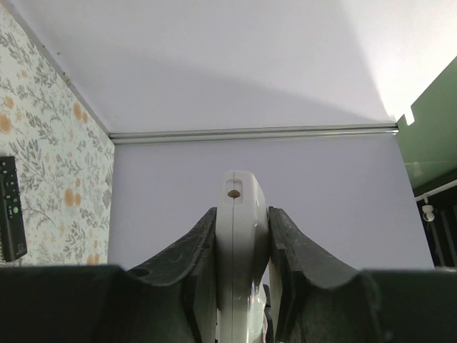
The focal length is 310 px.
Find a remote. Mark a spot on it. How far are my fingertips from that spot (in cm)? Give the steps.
Where the fingertips would meet: at (248, 213), depth ≈ 14.9 cm
Remote: at (2, 163), depth ≈ 42.7 cm
Ahead = object depth - fingertip depth = 42.7 - 14.9 = 27.8 cm
Right of the fingertips ≈ -35.0 cm
Down from the fingertips ≈ -3.4 cm
Straight-line distance = sqrt(ahead^2 + right^2 + down^2) = sqrt(27.8^2 + (-35.0)^2 + (-3.4)^2) = 44.8 cm
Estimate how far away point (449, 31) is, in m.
0.681
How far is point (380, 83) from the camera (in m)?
0.837
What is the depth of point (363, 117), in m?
0.994
